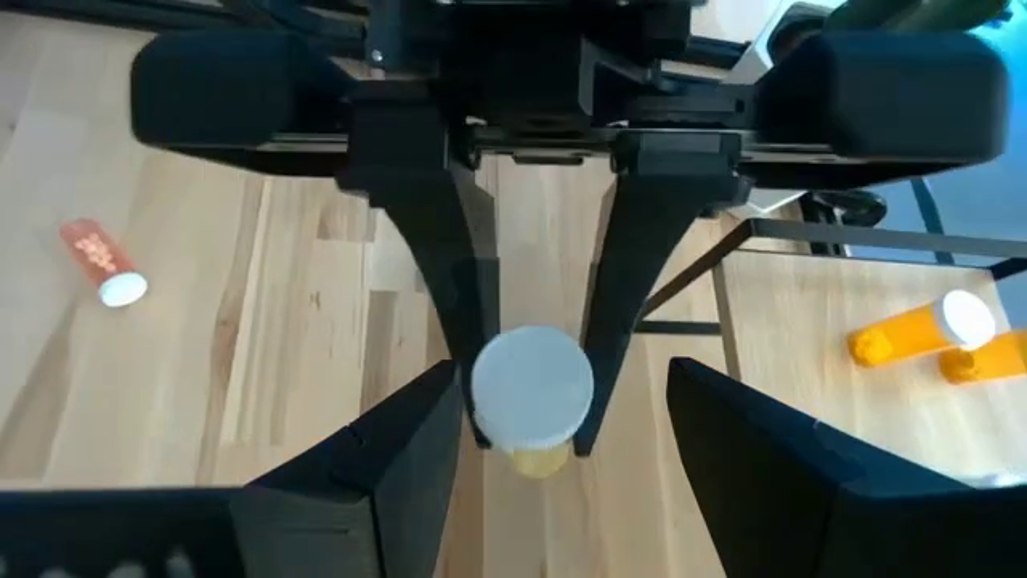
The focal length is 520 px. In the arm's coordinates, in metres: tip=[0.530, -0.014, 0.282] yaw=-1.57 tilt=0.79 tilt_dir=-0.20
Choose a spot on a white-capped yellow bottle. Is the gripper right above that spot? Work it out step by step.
White-capped yellow bottle: pixel (533, 384)
Spot straight below the gripper: (573, 378)
Offset right in the picture ≈ -0.008 m
Offset up in the picture ≈ -0.001 m
Picture right, in the arm's axes = (cos(yaw), sin(yaw)) = (cos(-1.57), sin(-1.57)) = (0.001, -1.000)
Picture up, in the arm's axes = (-sin(yaw), cos(yaw)) = (1.000, 0.001)
Move = offset right * picture right + offset up * picture up = -0.008 * (0.001, -1.000) + (-0.001) * (1.000, 0.001) = (-0.001, 0.008) m
Goal = tip + move = (0.530, -0.014) + (-0.001, 0.008) = (0.529, -0.006) m
Distance to move = sqrt((-0.001)^2 + 0.008^2) = 0.008 m
Lined up (within 0.02 m)? 0.008 < 0.02, so yes
